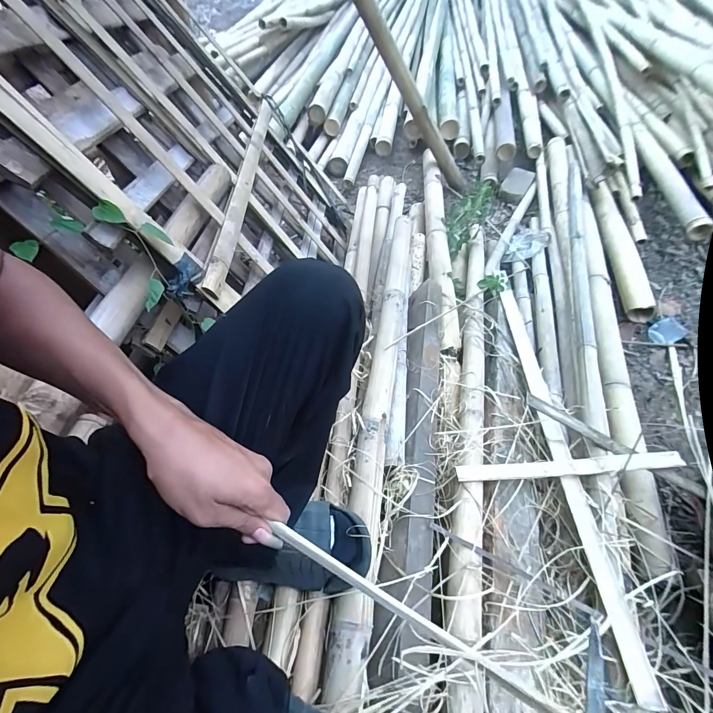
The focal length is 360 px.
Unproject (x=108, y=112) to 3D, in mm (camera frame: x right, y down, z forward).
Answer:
(-406, -399, 587)

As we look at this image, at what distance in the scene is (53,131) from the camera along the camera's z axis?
46.2cm

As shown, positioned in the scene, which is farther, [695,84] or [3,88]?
[695,84]

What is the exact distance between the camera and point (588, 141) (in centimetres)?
143.3

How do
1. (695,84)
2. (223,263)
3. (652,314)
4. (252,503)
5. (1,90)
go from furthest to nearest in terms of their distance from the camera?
(695,84) → (652,314) → (223,263) → (1,90) → (252,503)

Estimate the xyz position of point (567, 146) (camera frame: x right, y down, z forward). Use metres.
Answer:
(0.880, -0.876, 1.492)

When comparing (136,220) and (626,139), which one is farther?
(626,139)

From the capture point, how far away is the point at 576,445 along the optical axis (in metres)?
0.728

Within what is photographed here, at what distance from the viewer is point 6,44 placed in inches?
19.97

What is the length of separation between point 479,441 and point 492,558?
0.634ft

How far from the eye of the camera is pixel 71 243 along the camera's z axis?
0.557 meters

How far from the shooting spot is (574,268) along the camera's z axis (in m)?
1.093

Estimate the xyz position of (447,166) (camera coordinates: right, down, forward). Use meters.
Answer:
(0.370, -0.771, 1.453)

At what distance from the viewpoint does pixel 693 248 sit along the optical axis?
4.275 feet

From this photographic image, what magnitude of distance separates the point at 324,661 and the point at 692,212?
5.289 feet

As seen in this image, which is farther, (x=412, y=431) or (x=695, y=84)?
(x=695, y=84)

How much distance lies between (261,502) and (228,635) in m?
0.350

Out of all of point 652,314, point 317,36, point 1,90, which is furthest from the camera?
point 317,36

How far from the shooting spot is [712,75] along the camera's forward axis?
1.379 metres

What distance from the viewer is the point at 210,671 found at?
15.44 inches

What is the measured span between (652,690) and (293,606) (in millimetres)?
483

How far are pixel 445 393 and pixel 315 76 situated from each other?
213.5cm

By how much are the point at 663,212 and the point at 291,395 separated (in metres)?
1.746
